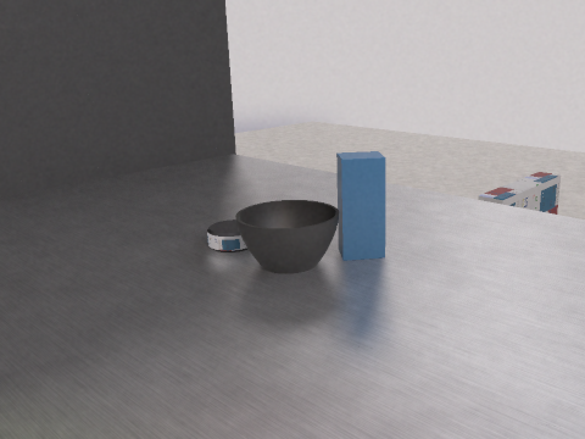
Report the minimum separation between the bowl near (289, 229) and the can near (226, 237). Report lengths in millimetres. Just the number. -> 32
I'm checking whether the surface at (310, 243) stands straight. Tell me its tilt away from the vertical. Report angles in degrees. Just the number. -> 19
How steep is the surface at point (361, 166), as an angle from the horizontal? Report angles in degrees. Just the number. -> 90
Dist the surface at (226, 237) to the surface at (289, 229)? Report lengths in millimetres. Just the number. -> 186
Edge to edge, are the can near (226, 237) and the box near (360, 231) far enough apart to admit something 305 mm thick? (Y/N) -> N
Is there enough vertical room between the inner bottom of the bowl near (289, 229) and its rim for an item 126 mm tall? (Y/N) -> N
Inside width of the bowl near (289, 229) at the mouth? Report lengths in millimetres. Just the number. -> 153
